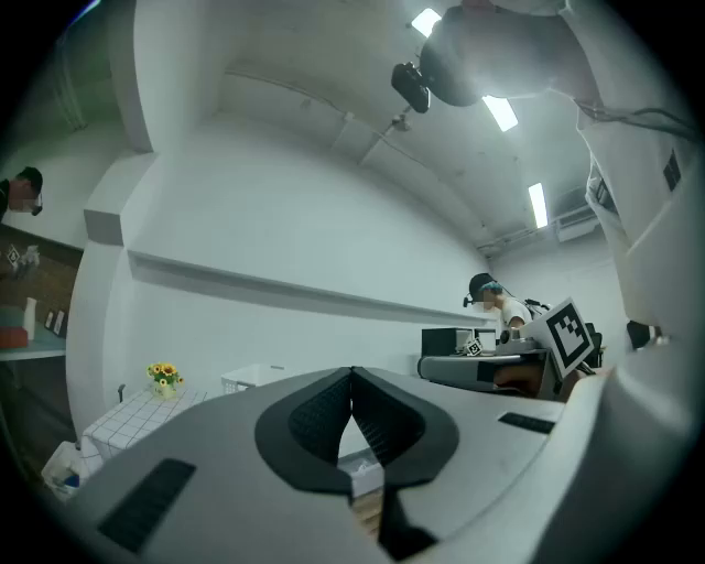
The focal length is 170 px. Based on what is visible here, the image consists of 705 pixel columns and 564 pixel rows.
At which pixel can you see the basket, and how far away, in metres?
[256, 377], 0.806 metres

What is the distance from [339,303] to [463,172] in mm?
2169

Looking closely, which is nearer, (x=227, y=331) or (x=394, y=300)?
(x=227, y=331)

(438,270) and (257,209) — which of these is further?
(438,270)

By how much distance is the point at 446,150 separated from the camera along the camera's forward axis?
142.6cm

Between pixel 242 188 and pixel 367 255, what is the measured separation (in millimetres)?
1117

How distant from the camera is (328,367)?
3.921 feet

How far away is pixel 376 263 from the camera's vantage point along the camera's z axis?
4.724 feet

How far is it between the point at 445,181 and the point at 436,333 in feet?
5.960

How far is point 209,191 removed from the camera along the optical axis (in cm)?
87.5

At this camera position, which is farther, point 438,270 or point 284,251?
point 438,270

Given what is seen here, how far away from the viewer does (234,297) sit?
3.222 ft

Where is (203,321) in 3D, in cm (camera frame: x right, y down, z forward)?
(-96.4, 25.8, 85.3)

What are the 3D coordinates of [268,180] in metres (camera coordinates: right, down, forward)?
(-0.657, -0.801, 1.111)

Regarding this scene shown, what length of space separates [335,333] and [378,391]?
49.77 inches

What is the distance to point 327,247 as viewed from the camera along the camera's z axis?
124.3 centimetres

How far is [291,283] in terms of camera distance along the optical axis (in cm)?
106.3

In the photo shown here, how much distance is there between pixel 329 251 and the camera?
1.243 metres
